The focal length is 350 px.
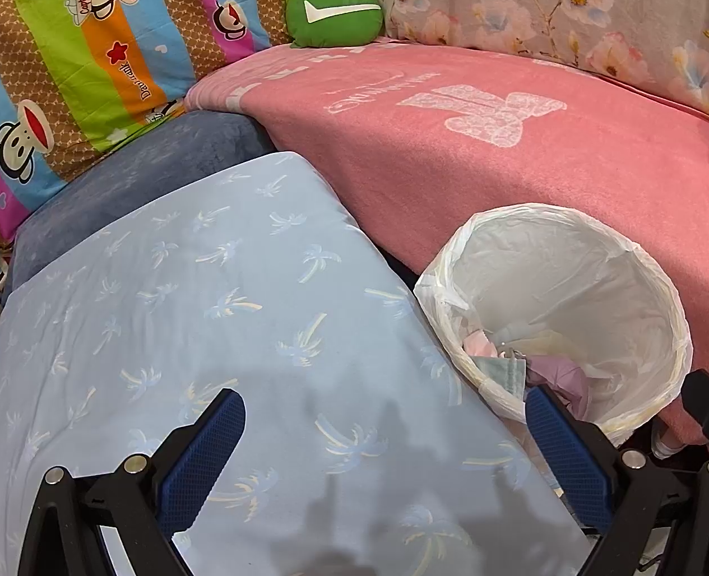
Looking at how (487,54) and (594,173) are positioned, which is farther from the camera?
(487,54)

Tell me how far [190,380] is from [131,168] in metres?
0.691

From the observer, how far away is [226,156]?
72.4cm

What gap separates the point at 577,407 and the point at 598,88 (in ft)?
2.325

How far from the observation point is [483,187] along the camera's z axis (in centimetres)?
38.1

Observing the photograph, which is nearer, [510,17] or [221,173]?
[221,173]

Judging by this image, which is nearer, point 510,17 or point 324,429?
point 324,429

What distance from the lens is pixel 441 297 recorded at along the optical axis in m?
0.261

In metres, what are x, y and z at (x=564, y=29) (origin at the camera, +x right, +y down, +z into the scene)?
(0.536, -0.696, 0.590)

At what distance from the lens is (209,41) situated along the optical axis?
0.818 m

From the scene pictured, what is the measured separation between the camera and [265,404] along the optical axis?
0.792 ft

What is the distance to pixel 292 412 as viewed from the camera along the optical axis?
0.234 m

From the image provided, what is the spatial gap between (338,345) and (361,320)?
0.094 ft

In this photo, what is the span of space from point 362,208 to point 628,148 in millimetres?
457

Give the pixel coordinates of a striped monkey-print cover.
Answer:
[69, 52]

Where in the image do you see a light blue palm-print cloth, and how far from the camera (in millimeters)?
[198, 315], 310 millimeters

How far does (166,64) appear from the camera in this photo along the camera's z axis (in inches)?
30.11

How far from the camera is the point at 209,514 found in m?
0.186

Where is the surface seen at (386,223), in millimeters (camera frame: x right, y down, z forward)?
(52, -106, 558)
